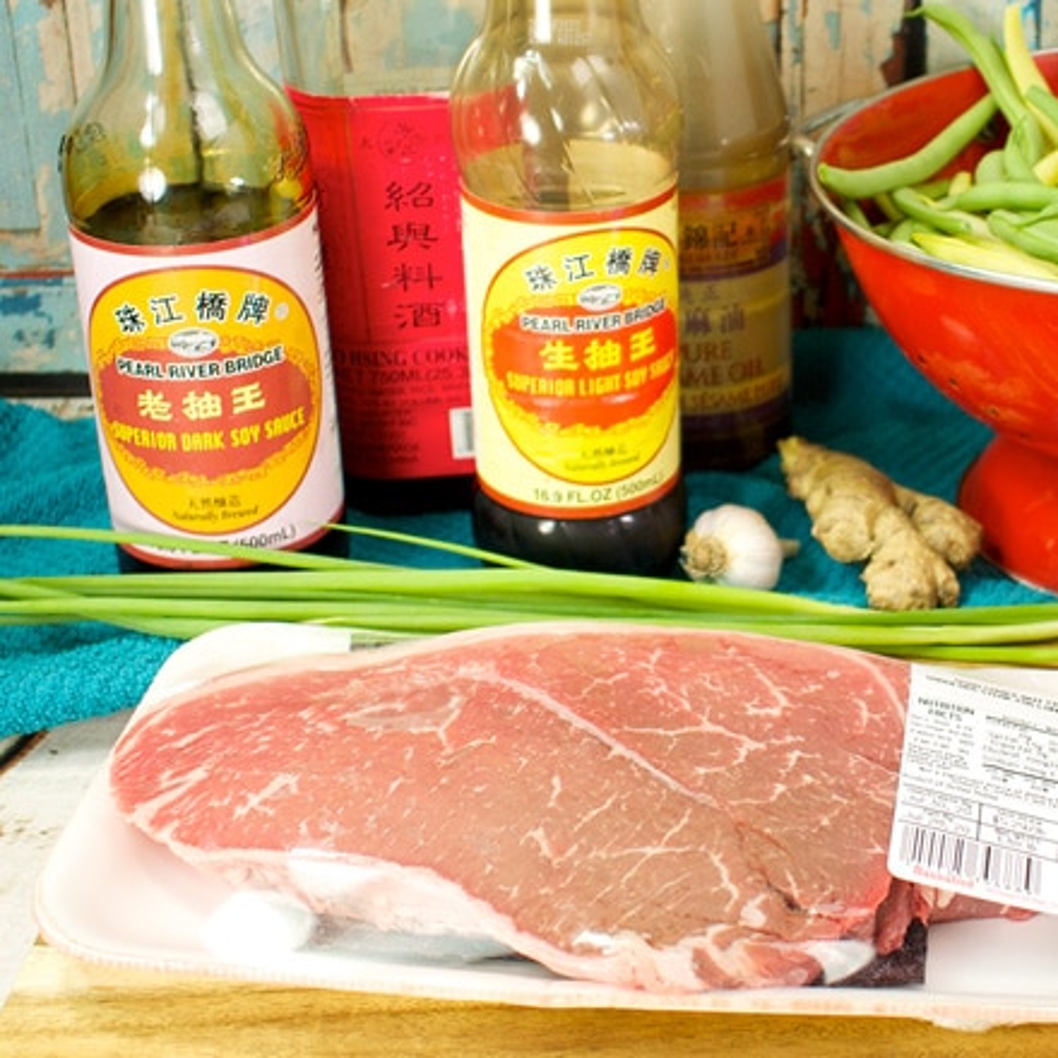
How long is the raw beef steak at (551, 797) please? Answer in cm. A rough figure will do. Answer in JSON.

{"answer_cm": 20}

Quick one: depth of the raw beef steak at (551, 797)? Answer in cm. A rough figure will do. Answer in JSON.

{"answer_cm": 67}

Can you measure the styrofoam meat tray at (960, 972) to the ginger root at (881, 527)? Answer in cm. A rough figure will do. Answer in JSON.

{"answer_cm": 21}

